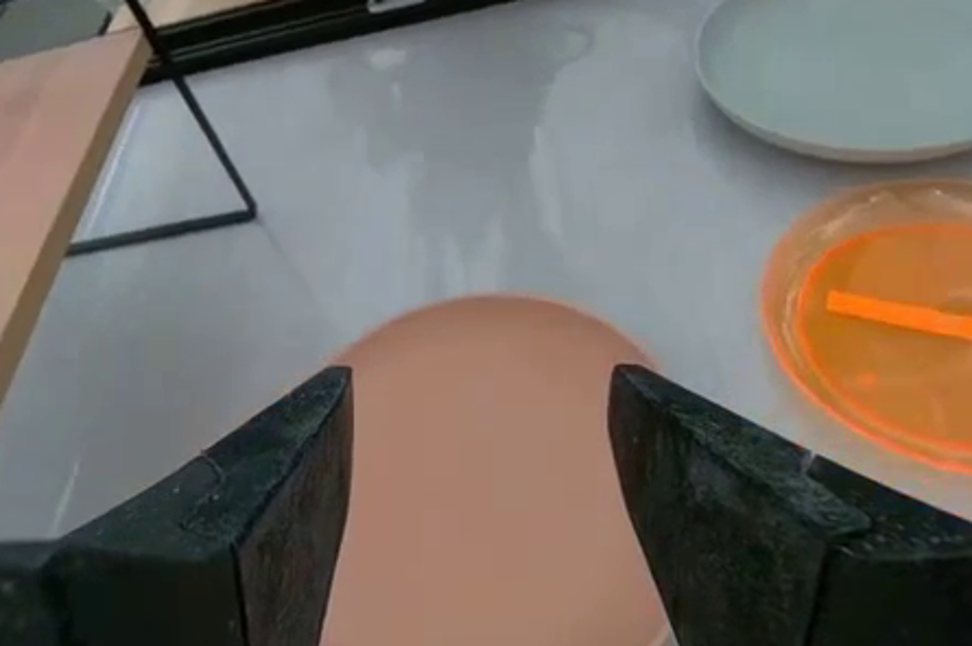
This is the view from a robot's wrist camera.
Ignoring sideways offset, the orange plate at pixel (944, 282) is ahead of the fingertips along the approach axis by 21.9 cm.
Before approaching the dusty pink plate at pixel (494, 577), the arm must first move 1.8 cm right and 16.9 cm down.
The camera sees the dusty pink plate at pixel (494, 577) at a depth of 30.5 cm.
The left/right gap between the gripper fingers and the orange plate at pixel (944, 282) measures 23.5 cm right.
